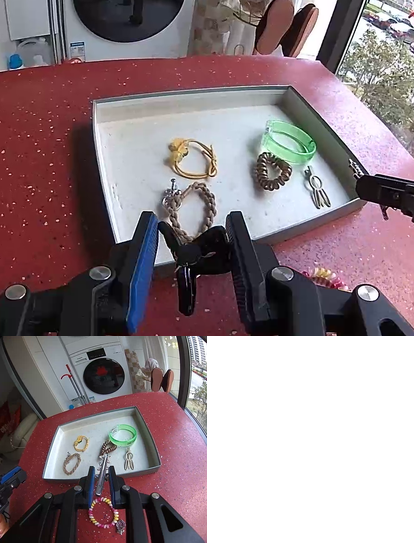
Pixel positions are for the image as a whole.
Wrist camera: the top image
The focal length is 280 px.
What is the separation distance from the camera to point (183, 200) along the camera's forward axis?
0.914ft

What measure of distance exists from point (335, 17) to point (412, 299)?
109.6 centimetres

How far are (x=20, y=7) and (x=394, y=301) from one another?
4.615ft

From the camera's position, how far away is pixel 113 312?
0.216ft

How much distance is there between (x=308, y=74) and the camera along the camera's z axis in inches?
20.97

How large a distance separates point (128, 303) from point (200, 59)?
479mm

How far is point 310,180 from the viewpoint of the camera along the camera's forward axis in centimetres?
31.7

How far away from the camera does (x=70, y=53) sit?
43.76 inches

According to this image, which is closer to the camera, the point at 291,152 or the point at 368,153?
the point at 291,152

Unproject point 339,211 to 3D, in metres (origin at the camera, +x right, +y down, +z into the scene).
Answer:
(0.140, 0.047, 0.276)

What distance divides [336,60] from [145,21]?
2.830 feet

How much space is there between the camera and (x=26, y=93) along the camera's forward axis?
347 mm

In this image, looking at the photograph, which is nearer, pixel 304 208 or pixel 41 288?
pixel 41 288

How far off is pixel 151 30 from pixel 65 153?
42.14 inches

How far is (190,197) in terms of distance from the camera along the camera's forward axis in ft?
0.92

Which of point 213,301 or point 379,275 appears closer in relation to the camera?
point 213,301

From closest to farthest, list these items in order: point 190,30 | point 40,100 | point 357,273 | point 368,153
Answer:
point 357,273 < point 40,100 < point 368,153 < point 190,30

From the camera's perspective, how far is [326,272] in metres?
0.24

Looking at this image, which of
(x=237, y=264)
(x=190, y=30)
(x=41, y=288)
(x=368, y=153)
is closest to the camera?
(x=237, y=264)

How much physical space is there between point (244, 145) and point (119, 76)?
224 millimetres

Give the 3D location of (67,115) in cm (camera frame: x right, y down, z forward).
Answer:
(-18.1, -6.7, 33.3)

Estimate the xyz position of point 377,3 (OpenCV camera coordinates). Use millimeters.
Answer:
(748, -680, 910)

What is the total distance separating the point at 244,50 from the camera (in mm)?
1349
